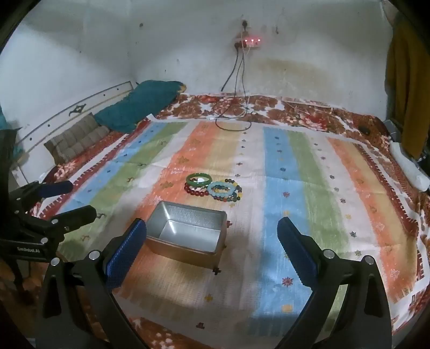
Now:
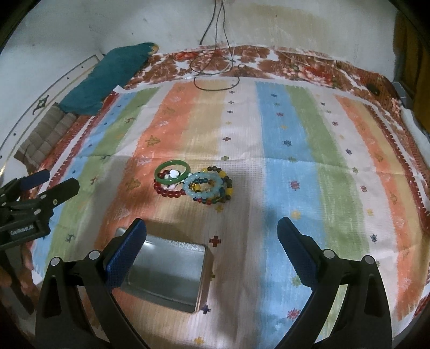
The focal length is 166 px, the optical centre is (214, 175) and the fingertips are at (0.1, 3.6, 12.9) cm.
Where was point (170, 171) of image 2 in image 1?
[198, 179]
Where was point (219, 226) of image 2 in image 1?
[231, 215]
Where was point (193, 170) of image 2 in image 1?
[214, 180]
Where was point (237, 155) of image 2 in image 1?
[246, 174]
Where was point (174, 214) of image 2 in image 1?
[198, 206]
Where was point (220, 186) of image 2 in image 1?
[234, 191]
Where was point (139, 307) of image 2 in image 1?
[159, 268]
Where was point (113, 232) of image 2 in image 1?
[147, 214]
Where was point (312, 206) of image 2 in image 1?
[299, 209]
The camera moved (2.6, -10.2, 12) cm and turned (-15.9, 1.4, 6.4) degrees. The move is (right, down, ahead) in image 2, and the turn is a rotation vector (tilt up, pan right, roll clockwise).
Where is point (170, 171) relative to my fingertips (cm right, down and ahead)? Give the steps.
Match in image 1: (198, 179)
Lens distortion: small
With the camera's turn undone = (198, 179) rotated by (15.9, -1.4, -6.4) degrees = (191, 134)
Disparity in y = 134 - 171 = -37 px
Pixels from centre = 134 - 175 = -41 px
Depth = (focal length * move down - pixels from centre * move ahead) / disparity = (166 * (-10.2) - (-41) * 12) / (-37) = (-1693.2 - (-492)) / (-37) = -1201.2 / (-37) = 32.5 cm
Right of the camera ~ -8.8 cm
Down from the camera ~ -0.8 cm
Offset = (right, down, depth) - fingertips = (-8.8, -0.8, 32.5) - (0.1, 3.6, 12.9) = (-8.9, -4.4, 19.6) cm
Between the fingers? no
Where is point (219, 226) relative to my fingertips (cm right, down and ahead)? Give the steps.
Match in image 1: (231, 215)
Lens distortion: small
With the camera's turn undone = (231, 215) rotated by (15.9, -1.4, -6.4) degrees = (228, 166)
Disparity in y = 166 - 226 = -60 px
Pixels from centre = 166 - 175 = -9 px
Depth = (focal length * move down - pixels from centre * move ahead) / disparity = (166 * (-10.2) - (-9) * 12) / (-60) = (-1693.2 - (-108)) / (-60) = -1585.2 / (-60) = 26.4 cm
Right of the camera ~ 0.8 cm
Down from the camera ~ 8.3 cm
Offset = (right, down, depth) - fingertips = (0.8, 8.3, 26.4) - (0.1, 3.6, 12.9) = (0.7, 4.7, 13.5) cm
Between the fingers? no
